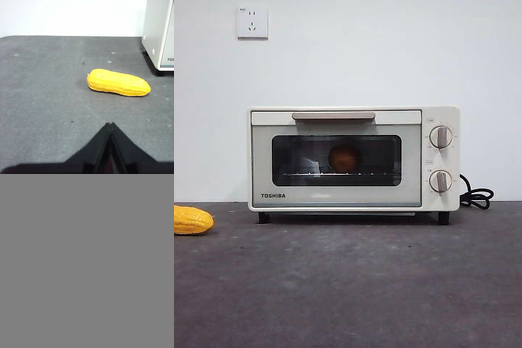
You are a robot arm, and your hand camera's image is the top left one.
Question: What is the distance between the camera and the corn cob at column 118, row 82? (Unit: millimeters) Just the number.
Answer: 354

Question: Horizontally speaking, is the corn cob at column 118, row 82 right of the tool tip?
Answer: yes

